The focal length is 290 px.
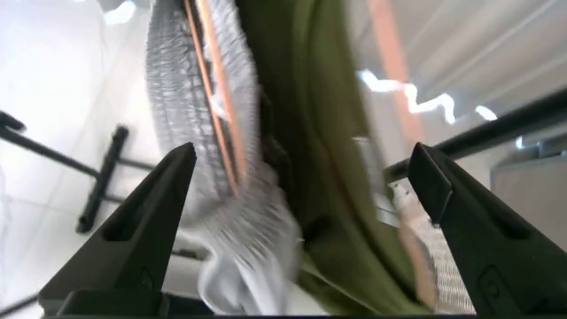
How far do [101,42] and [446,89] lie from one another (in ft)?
5.108

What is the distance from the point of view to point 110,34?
122.4cm

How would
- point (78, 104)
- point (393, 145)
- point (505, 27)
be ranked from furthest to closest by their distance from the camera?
1. point (393, 145)
2. point (78, 104)
3. point (505, 27)

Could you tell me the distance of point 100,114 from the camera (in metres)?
1.121

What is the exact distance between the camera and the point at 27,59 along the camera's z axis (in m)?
1.135

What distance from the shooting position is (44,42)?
1.166 meters

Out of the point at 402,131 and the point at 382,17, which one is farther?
the point at 402,131

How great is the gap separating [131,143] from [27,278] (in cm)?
55.6

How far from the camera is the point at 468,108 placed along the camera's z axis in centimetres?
140.8

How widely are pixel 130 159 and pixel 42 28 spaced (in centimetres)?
70.5

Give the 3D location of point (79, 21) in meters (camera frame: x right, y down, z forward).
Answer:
(-0.879, -0.597, 1.218)

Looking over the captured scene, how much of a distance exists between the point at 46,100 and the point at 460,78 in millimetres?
1707

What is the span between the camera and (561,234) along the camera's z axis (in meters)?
1.041

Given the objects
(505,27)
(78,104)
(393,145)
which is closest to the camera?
(505,27)

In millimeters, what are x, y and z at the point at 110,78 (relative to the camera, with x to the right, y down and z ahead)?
(-711, -335, 1169)

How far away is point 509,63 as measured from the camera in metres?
1.059

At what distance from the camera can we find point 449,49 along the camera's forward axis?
1085 mm

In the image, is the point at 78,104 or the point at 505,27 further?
the point at 78,104

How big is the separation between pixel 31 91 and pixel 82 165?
50.5 cm

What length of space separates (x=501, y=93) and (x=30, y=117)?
6.383ft

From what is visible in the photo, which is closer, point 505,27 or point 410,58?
point 505,27

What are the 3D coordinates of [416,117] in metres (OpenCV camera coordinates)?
(0.668, -0.206, 1.400)

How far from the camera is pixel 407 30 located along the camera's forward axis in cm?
104.6
